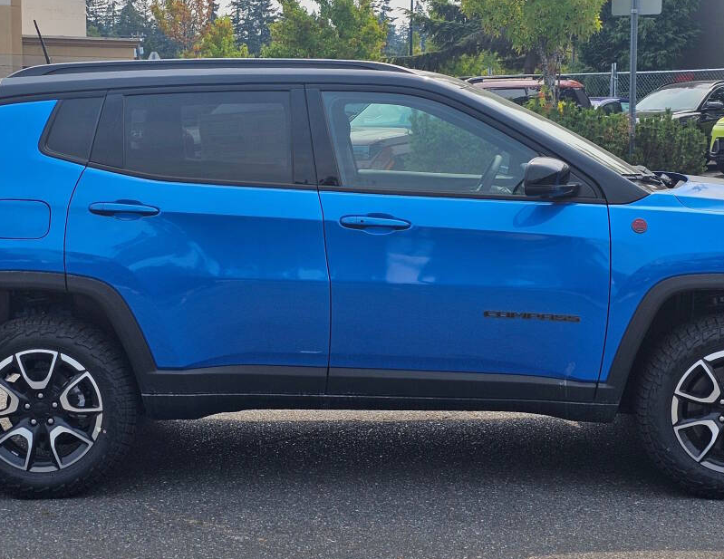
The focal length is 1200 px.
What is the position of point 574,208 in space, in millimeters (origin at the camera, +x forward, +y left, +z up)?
(4669, -831, 276)

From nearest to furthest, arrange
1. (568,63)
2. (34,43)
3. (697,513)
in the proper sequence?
(697,513) → (568,63) → (34,43)

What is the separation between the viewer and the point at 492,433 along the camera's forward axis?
19.3 ft

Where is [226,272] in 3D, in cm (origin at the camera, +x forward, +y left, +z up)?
(470, 53, 3)

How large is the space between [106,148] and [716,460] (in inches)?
108

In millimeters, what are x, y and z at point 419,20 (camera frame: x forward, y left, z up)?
(46642, -2260, 10099)

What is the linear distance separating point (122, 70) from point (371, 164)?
1.14 m

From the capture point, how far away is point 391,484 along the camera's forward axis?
5035 millimetres

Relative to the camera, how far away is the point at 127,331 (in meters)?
4.76

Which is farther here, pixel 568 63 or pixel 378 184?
pixel 568 63

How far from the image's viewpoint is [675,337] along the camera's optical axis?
15.5 feet

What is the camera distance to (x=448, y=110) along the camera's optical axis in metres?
4.85

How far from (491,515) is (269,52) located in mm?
27065

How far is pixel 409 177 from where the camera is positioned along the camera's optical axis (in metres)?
4.74

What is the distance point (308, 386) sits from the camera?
188 inches

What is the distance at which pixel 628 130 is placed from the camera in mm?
18053

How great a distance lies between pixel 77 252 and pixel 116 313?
29 cm

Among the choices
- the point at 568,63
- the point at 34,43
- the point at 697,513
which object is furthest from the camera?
the point at 34,43

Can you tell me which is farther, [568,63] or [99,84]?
[568,63]

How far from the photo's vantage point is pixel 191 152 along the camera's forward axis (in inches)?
191

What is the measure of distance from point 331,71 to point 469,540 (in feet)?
6.47

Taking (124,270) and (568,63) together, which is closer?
(124,270)

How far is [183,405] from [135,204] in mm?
819
